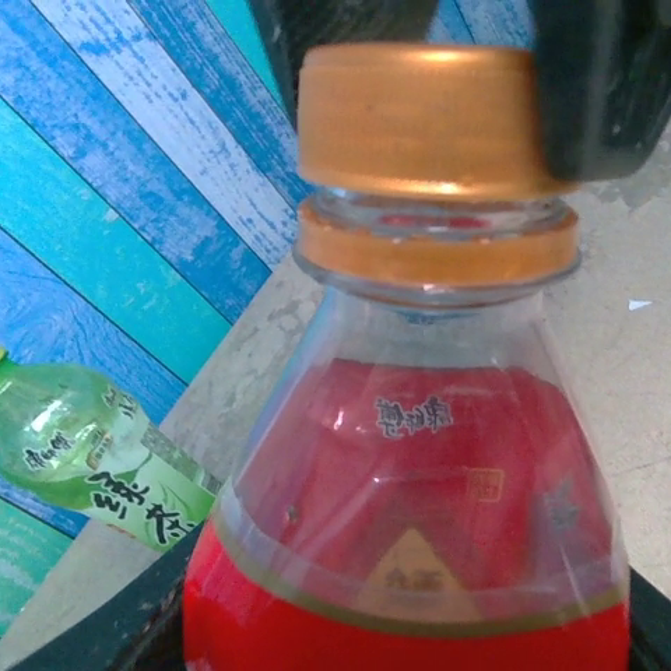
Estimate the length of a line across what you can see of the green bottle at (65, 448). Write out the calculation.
Physical size ≈ 6.5 cm
Endpoints: (40, 496), (104, 377)
Size in the image = √((104 − 40)² + (496 − 377)²) = 135 px
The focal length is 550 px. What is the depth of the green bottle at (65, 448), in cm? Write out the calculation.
Depth = focal length × physical size ÷ size in the image = 550 × 6.5 ÷ 135 = 26.5 cm
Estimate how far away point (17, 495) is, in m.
0.50
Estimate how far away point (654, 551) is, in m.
0.24
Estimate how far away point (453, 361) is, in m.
0.07
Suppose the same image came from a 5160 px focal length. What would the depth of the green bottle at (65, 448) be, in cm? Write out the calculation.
Depth = focal length × physical size ÷ size in the image = 5160 × 6.5 ÷ 135 = 248.4 cm
